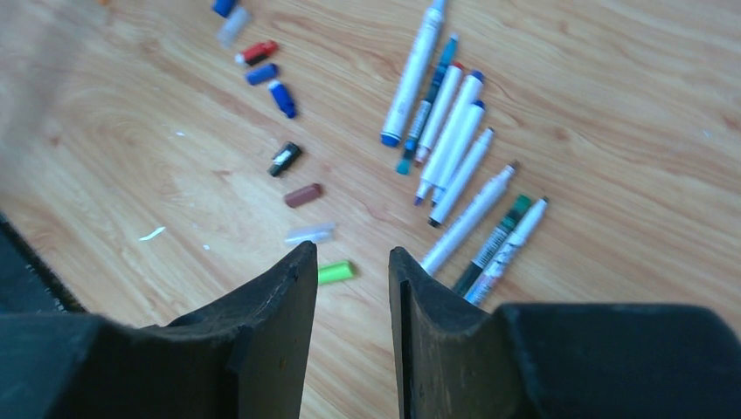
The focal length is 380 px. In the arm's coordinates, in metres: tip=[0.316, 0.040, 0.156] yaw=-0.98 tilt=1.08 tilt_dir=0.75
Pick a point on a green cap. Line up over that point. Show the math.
Green cap: at (335, 272)
Where the gripper would land: (415, 263)
Offset right in the image ≈ -0.063 m
Offset up in the image ≈ -0.006 m
Image right, in the arm's axes = (cos(yaw), sin(yaw)) = (cos(-0.98), sin(-0.98)) = (0.557, -0.830)
Image up, in the arm's axes = (-sin(yaw), cos(yaw)) = (0.830, 0.557)
Move = offset right · image right + offset up · image up = -0.063 · (0.557, -0.830) + (-0.006) · (0.830, 0.557) = (-0.040, 0.049) m
Target = tip + move = (0.316, 0.040) + (-0.040, 0.049) = (0.276, 0.089) m
Distance to move = √((-0.040)² + 0.049²) = 0.063 m
Lined up already (within 0.02 m)? 0.063 ≥ 0.02, so no
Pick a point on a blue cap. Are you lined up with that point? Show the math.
Blue cap: at (260, 74)
Where the gripper would land: (415, 263)
Offset right in the image ≈ -0.140 m
Offset up in the image ≈ 0.178 m
Image right, in the arm's axes = (cos(yaw), sin(yaw)) = (cos(-0.98), sin(-0.98)) = (0.557, -0.830)
Image up, in the arm's axes = (-sin(yaw), cos(yaw)) = (0.830, 0.557)
Move = offset right · image right + offset up · image up = -0.140 · (0.557, -0.830) + 0.178 · (0.830, 0.557) = (0.070, 0.215) m
Target = tip + move = (0.316, 0.040) + (0.070, 0.215) = (0.386, 0.255) m
Distance to move = √(0.070² + 0.215²) = 0.226 m
Lined up (within 0.02 m)? 0.226 ≥ 0.02, so no
